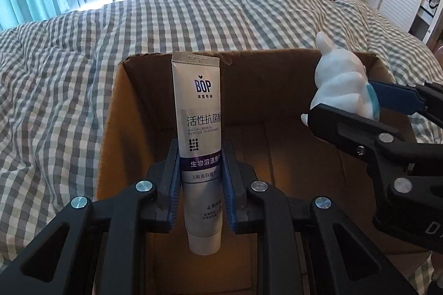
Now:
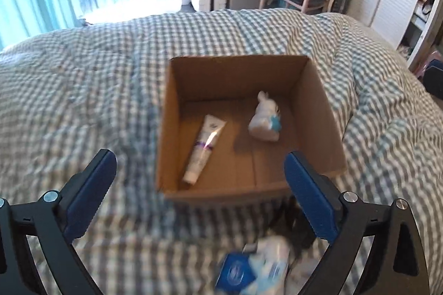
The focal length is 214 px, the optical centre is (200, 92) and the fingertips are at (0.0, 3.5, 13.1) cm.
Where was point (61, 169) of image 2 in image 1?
out of view
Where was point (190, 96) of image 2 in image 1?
[168, 121]
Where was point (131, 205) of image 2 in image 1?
out of view
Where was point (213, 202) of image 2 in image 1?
out of view
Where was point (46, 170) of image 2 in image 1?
out of view
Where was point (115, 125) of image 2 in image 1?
[53, 172]
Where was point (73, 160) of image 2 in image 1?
out of view
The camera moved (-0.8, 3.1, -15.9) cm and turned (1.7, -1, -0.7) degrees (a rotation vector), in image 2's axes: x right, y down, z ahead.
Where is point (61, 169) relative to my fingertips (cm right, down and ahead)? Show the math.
Match in image 1: out of view, so can't triangulate
Estimated depth: about 23.1 cm
Right of the camera: about -18.7 cm
Down from the camera: about 10.4 cm
Offset = (right, down, depth) - fingertips = (-18.7, 10.4, 23.1) - (0.0, 3.5, 13.1) = (-18.7, 6.9, 10.0) cm
Is that point where the fingertips would close? no
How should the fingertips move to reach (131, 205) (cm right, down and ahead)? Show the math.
Match in image 1: out of view, so can't triangulate
Estimated depth: about 24.0 cm
Right of the camera: about -8.9 cm
Down from the camera: about 14.7 cm
Offset = (right, down, depth) - fingertips = (-8.9, 14.7, 24.0) - (0.0, 3.5, 13.1) = (-8.9, 11.2, 10.9) cm
Is that point where the fingertips would close? no
